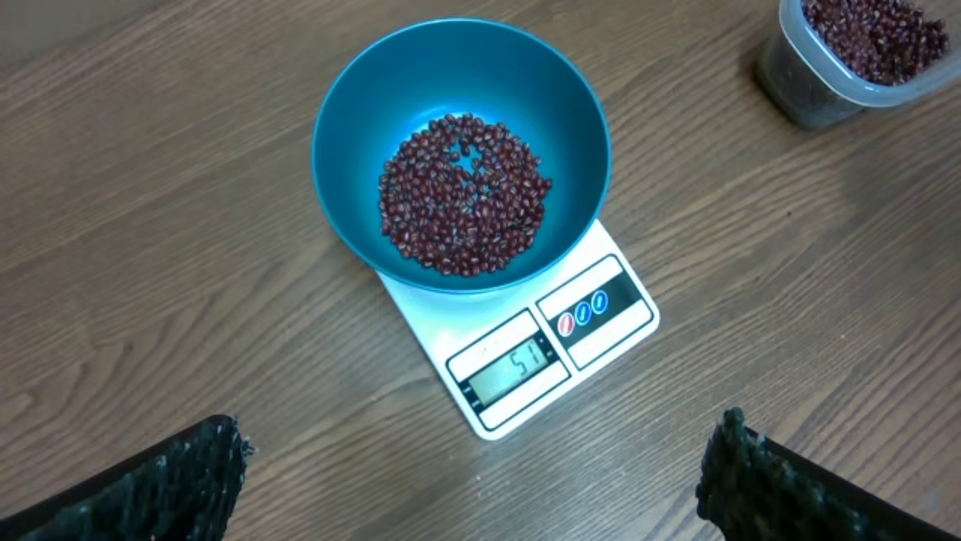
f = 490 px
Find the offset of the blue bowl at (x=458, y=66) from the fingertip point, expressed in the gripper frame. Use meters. 0.016 to the left, 0.052 up and 0.275 forward
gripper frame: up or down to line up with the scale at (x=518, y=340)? down
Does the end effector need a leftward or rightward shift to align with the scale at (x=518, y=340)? right
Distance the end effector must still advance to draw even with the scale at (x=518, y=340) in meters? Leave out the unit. 0.205
